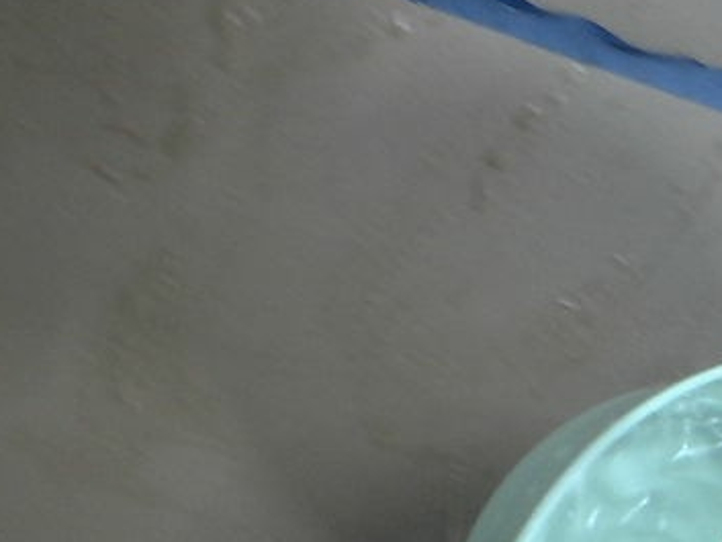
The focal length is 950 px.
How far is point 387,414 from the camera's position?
0.721 feet

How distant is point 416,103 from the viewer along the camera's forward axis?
21.4 centimetres

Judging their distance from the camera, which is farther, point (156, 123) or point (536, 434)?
point (536, 434)

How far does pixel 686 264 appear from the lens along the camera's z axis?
0.752 ft

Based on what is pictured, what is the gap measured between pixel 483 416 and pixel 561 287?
35 mm

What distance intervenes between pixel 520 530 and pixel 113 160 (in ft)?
0.366

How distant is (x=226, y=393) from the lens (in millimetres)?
213

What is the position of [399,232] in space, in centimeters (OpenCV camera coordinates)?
(0.9, -0.9, 21.6)

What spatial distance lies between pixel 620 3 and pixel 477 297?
7.7 cm

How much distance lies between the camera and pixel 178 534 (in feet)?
0.702

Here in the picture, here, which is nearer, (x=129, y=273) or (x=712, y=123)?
(x=129, y=273)

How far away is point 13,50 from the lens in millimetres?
197

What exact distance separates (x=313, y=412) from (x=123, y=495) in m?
0.044

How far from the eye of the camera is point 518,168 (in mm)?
219

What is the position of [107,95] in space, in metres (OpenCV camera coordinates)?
(-0.054, -0.037, 0.202)

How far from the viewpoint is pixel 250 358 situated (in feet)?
0.698

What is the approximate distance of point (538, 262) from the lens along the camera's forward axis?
0.730ft

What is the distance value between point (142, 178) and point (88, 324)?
33 mm

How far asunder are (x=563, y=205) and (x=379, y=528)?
0.086 metres

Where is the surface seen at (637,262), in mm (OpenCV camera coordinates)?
(66, -2, 227)
